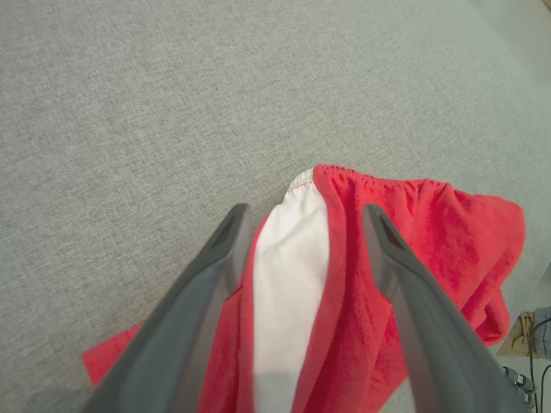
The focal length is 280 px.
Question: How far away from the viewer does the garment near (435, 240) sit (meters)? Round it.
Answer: The garment near (435, 240) sits about 0.13 m away.

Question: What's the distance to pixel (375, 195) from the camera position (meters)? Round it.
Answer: 0.13 m from the camera.

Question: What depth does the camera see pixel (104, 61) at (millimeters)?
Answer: 174 mm.

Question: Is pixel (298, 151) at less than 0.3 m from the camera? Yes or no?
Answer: yes

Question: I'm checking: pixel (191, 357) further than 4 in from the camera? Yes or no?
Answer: no

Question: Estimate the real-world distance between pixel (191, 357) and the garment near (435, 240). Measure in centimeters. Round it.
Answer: Estimated: 12 cm.

